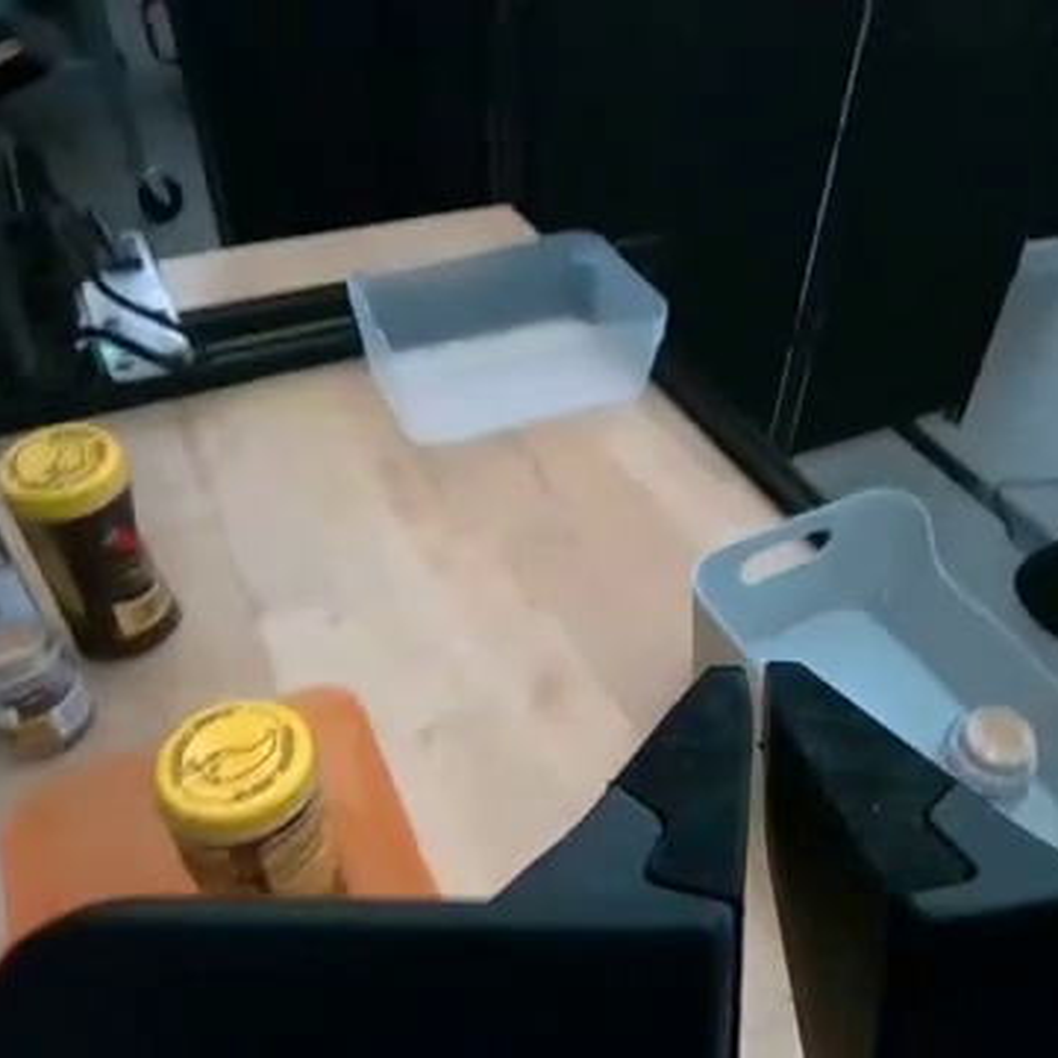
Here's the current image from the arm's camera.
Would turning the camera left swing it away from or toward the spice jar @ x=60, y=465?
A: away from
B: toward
B: toward
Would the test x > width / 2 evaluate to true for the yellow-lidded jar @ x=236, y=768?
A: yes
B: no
B: no
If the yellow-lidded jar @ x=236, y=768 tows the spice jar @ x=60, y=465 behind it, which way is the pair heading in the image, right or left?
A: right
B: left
A: right
